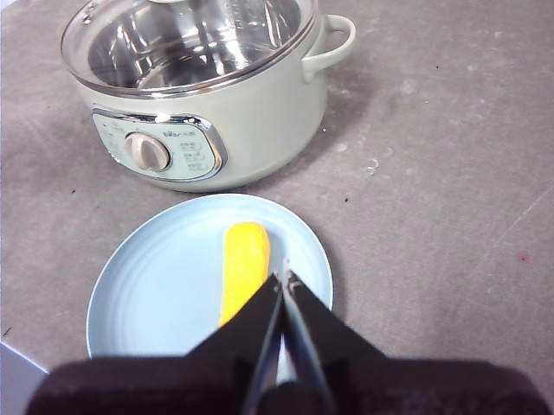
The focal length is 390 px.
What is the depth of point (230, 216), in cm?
37.7
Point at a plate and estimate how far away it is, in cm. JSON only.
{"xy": [154, 304], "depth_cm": 33.8}
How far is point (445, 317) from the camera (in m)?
0.306
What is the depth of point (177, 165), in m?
0.344
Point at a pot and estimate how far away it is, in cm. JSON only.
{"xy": [204, 91], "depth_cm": 30.0}
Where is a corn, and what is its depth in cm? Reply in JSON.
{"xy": [245, 241], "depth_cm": 33.1}
